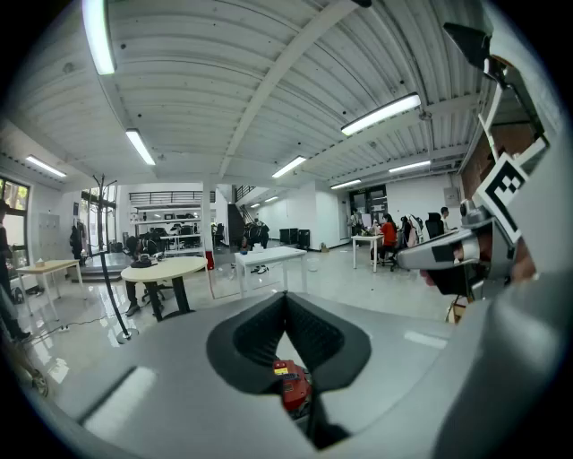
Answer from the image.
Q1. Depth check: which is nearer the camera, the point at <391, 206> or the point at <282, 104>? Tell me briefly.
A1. The point at <282, 104> is closer to the camera.

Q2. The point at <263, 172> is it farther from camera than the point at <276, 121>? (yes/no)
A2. Yes

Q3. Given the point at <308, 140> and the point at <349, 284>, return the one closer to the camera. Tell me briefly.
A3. the point at <349, 284>

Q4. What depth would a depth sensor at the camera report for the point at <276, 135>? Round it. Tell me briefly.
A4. I'd estimate 7 ft.

